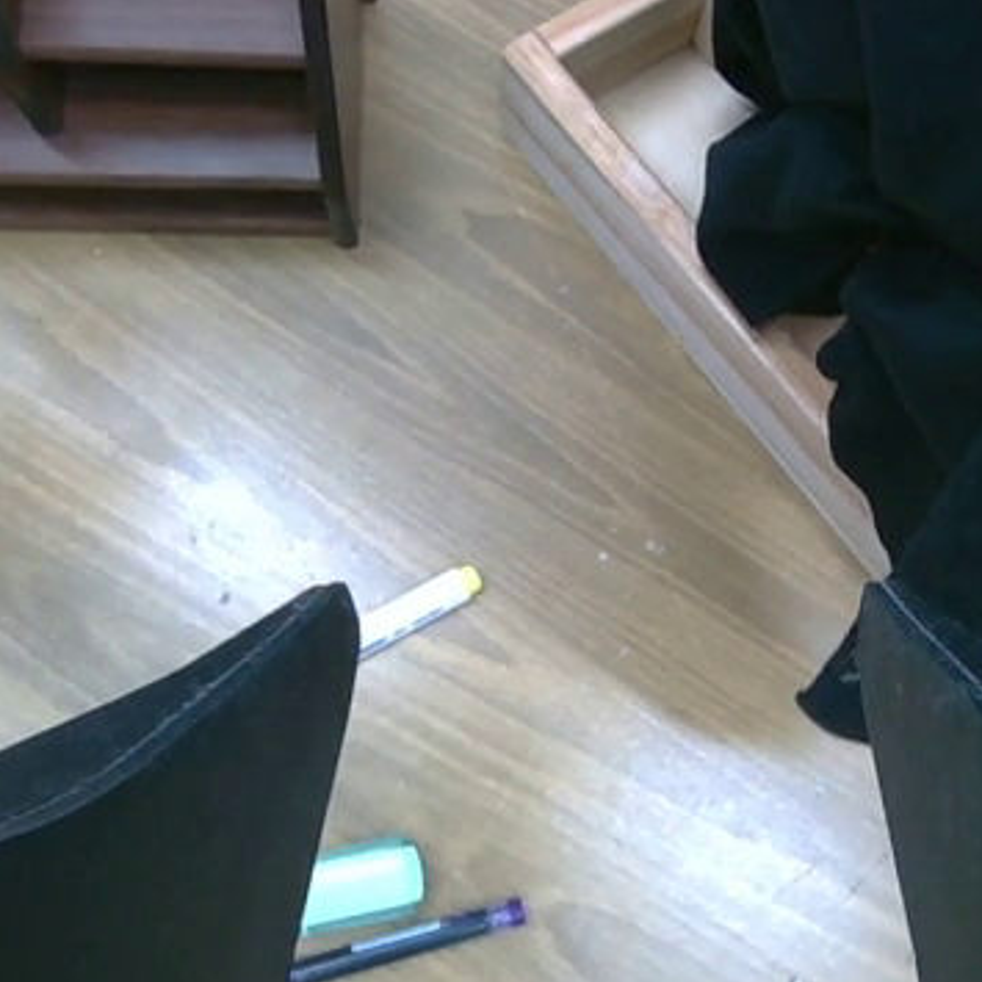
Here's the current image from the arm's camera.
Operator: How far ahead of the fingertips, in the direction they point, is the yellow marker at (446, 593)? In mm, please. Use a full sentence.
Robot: Moving straight along its axis, the tool tip reaches the level of the yellow marker at (446, 593) after 145 millimetres.
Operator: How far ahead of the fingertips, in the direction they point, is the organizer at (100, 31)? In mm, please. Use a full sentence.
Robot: Moving straight along its axis, the tool tip reaches the level of the organizer at (100, 31) after 266 millimetres.
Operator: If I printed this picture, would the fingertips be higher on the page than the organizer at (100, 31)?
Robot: No.
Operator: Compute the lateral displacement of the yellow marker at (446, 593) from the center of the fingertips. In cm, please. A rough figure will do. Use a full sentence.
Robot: The arm's lateral step to align the jaws with the yellow marker at (446, 593) is 7 centimetres to the left.
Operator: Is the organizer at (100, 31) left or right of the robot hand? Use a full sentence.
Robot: With respect to the fingers, the organizer at (100, 31) is located on the left.
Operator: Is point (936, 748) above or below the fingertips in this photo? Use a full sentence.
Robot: Point (936, 748) appears below the fingertips in the photo.
